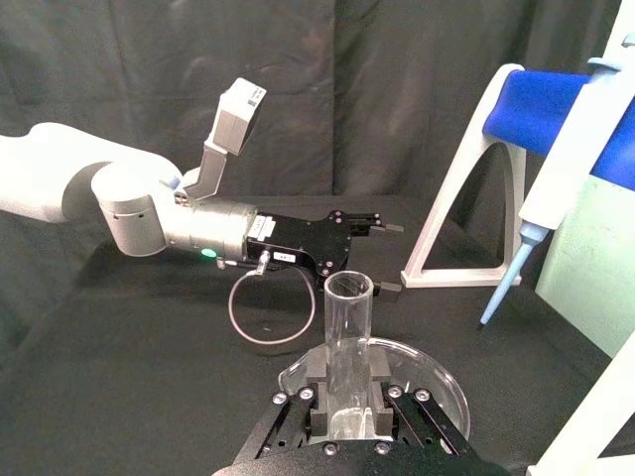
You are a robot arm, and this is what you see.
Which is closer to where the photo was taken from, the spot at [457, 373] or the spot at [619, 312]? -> In the comparison between the spot at [457, 373] and the spot at [619, 312], the closer to the camera is the spot at [457, 373].
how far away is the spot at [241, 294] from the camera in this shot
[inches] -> In this image, the depth of the spot at [241, 294] is roughly 19.1 inches.
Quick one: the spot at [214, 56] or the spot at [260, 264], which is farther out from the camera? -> Out of the spot at [260, 264] and the spot at [214, 56], the one further from the camera is the spot at [214, 56].
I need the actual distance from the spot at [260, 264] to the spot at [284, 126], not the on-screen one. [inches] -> The vector from the spot at [260, 264] to the spot at [284, 126] has a length of 18.0 inches.
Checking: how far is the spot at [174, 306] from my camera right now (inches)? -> The camera sees the spot at [174, 306] at a depth of 18.0 inches.
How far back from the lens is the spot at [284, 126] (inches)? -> The spot at [284, 126] appears at a camera distance of 29.6 inches.
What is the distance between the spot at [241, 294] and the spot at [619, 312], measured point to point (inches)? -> Measured point to point, the spot at [241, 294] and the spot at [619, 312] are 28.1 inches apart.
